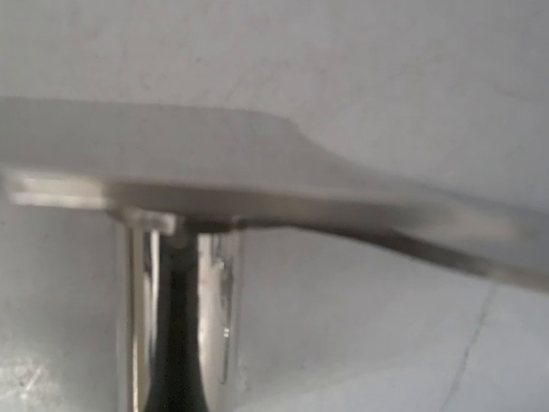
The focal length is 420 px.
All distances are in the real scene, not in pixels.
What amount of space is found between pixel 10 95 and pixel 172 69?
31 mm

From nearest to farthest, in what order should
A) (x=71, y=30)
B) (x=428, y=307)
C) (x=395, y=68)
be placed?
1. (x=71, y=30)
2. (x=395, y=68)
3. (x=428, y=307)

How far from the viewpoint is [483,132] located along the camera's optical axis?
0.11m

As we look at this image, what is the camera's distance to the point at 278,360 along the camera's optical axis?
10.4cm

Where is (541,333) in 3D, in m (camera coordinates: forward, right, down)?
(0.130, 0.068, 0.032)

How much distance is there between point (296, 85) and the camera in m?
0.09

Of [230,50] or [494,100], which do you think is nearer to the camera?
[230,50]

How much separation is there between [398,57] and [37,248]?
0.08m

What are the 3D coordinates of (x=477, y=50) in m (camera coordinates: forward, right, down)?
(0.100, 0.041, -0.030)

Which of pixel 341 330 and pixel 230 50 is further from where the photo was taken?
pixel 341 330

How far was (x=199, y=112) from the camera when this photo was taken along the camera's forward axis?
82 mm

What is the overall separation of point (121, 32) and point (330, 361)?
8.6 centimetres

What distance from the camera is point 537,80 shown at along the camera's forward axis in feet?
0.35

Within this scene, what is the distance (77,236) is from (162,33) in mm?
41

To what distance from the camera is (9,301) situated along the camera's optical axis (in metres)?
0.08

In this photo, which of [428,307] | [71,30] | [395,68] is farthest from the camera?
[428,307]

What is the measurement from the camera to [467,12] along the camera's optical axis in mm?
97

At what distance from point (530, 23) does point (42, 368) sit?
4.97 inches

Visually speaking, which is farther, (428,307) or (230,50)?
(428,307)

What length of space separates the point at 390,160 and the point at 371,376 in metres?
0.05

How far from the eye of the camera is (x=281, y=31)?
3.31 inches

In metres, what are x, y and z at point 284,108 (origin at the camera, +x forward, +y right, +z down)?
(0.088, 0.001, -0.019)

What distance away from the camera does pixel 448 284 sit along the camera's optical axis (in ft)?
0.38
